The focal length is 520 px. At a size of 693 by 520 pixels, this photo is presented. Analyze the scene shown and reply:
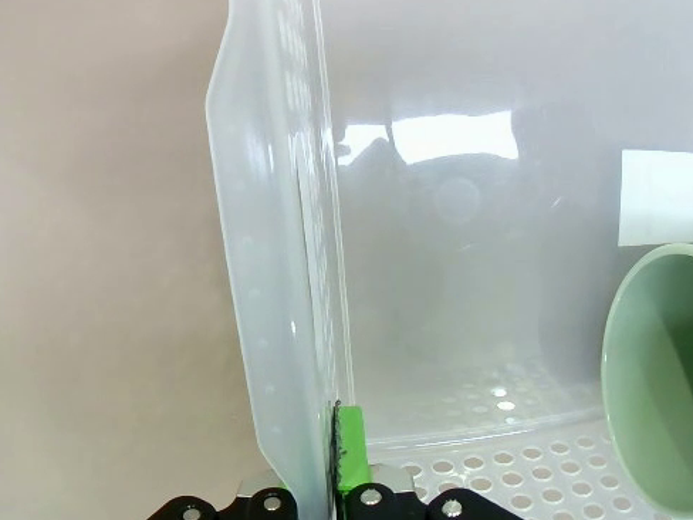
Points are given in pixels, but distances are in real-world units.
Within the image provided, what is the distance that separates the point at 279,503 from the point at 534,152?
15.2 centimetres

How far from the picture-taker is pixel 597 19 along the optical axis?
0.547 ft

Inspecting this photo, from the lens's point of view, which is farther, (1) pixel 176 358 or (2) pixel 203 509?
(1) pixel 176 358

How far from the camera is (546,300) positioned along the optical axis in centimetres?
20.2

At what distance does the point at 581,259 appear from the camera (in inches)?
7.75

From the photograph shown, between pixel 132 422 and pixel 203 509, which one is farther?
pixel 132 422

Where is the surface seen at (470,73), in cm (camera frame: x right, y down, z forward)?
(4.5, -6.8, 17.5)

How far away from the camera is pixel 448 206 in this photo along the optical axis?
7.48 inches

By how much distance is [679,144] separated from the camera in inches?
7.11

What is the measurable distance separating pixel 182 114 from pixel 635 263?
19.3 cm

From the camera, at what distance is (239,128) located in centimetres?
7.9

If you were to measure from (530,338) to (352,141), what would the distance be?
0.361 ft

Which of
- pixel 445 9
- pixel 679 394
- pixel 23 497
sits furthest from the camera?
pixel 23 497

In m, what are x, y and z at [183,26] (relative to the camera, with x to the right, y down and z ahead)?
(-0.057, -0.084, 0.164)

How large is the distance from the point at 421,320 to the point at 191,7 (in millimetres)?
148

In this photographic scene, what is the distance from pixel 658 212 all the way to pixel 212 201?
7.13 inches

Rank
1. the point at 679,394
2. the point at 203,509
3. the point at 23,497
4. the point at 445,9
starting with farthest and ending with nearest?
the point at 23,497 → the point at 679,394 → the point at 445,9 → the point at 203,509

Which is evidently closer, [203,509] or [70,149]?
[203,509]

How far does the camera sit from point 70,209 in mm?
185

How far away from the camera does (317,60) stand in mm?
171

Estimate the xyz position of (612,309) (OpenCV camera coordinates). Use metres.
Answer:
(0.111, 0.019, 0.193)

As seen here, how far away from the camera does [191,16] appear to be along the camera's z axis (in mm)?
163

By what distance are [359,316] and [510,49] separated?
0.118m
